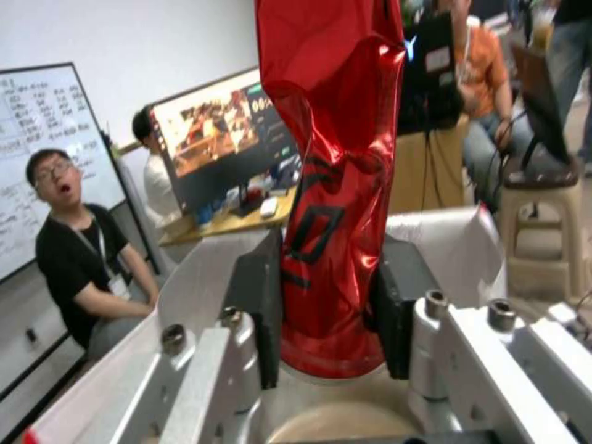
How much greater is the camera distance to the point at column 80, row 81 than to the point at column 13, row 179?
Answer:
0.34 meters
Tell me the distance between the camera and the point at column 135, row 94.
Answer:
2.51 meters
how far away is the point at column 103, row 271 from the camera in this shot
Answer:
1.51 meters
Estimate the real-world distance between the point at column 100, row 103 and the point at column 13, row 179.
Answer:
0.75 meters
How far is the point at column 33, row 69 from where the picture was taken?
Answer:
1.82 meters
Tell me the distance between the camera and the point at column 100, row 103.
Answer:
2.25 meters
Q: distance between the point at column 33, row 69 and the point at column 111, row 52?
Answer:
0.63 meters
